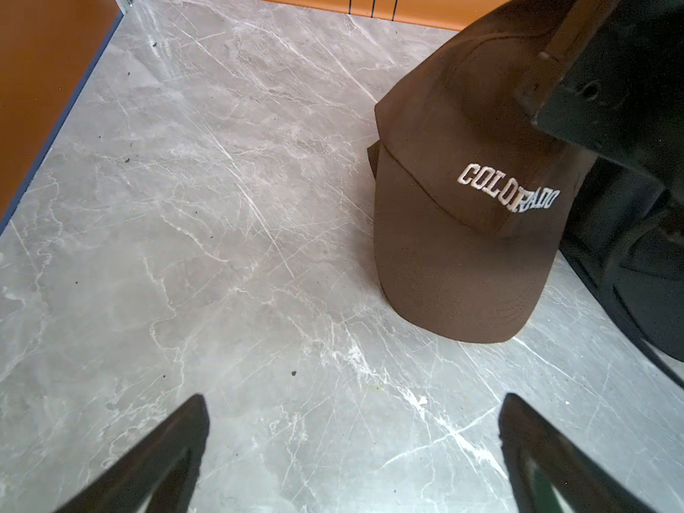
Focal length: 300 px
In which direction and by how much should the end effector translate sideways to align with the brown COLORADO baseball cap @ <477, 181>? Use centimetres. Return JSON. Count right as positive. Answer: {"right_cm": 8.5}
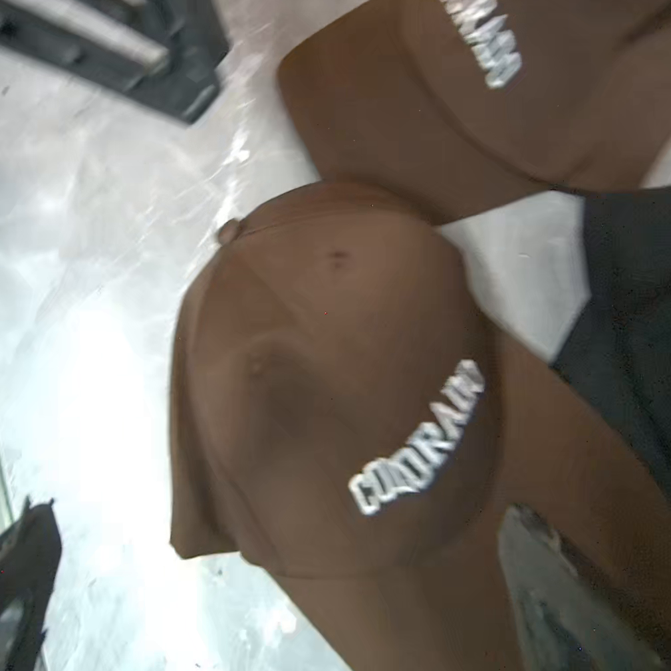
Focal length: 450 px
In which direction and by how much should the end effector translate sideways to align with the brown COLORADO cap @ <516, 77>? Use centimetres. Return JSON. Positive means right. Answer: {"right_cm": 12.4}
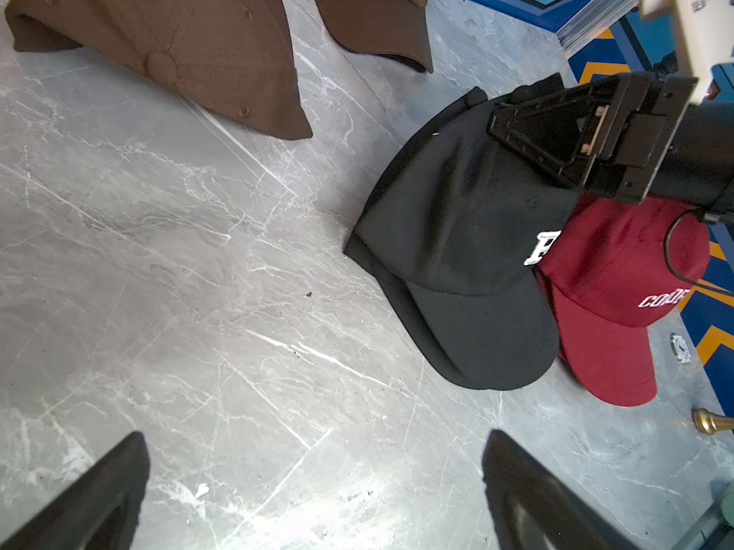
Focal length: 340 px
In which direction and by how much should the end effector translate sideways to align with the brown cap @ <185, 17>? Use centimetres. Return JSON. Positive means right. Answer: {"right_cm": -7.4}
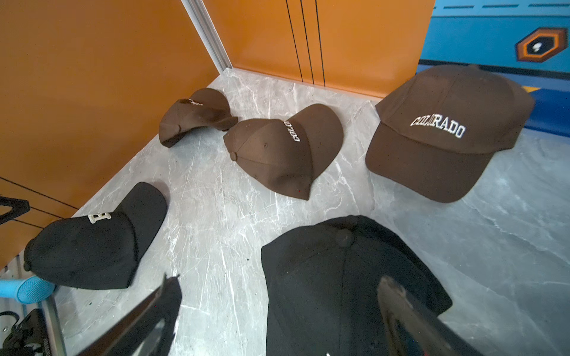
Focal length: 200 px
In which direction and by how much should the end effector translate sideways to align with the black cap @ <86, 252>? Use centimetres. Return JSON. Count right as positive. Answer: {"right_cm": -34.7}
